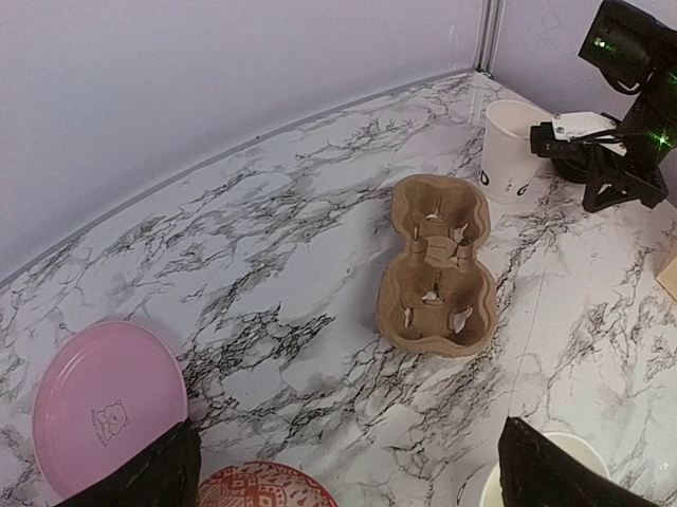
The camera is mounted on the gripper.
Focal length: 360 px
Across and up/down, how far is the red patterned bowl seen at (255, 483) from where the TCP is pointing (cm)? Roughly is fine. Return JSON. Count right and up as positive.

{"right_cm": -7, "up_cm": -16}

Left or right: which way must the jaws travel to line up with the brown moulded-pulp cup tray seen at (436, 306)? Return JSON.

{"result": "right"}

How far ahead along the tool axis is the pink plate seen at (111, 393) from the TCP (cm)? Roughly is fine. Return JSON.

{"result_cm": 15}

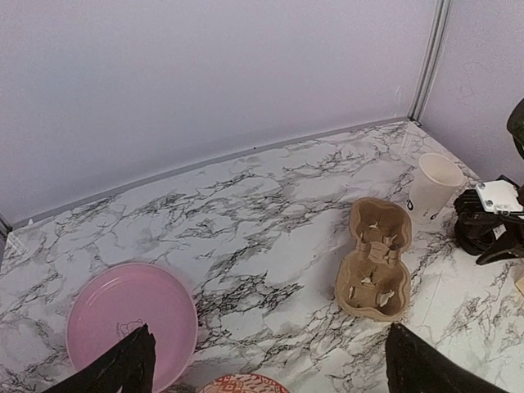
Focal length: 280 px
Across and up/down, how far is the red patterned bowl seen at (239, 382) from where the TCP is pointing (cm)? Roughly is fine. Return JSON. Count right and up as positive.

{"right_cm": -3, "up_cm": -19}

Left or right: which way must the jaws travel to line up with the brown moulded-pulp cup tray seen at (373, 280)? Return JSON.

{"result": "right"}

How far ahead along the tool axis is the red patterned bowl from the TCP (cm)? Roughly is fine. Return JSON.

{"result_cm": 9}

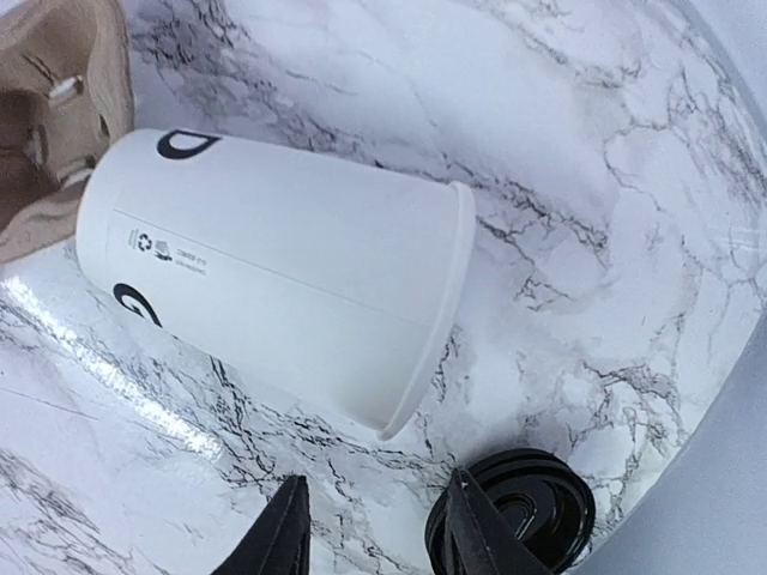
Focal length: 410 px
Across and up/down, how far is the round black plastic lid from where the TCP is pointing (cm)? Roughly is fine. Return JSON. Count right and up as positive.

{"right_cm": 9, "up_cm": -10}

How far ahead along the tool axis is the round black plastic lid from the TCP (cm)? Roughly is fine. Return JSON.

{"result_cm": 6}

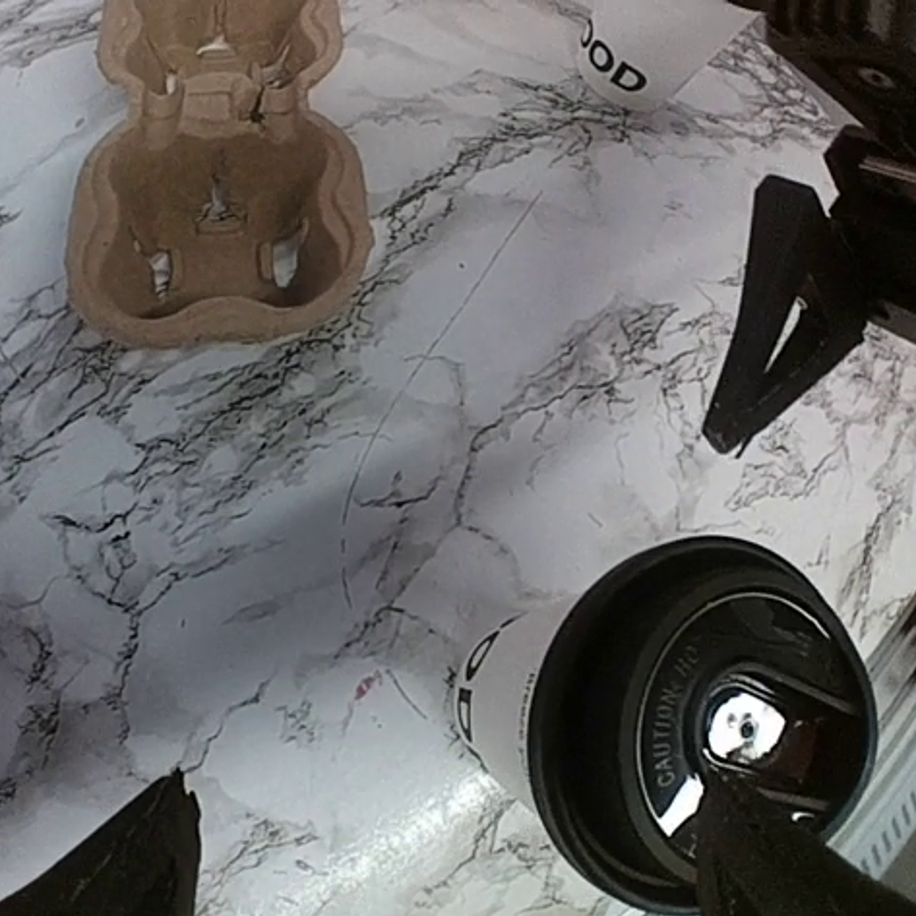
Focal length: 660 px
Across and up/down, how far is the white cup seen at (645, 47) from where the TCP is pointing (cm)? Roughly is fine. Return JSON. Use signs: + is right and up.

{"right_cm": 11, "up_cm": 18}

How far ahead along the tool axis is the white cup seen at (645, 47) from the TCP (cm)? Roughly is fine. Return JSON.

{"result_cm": 29}

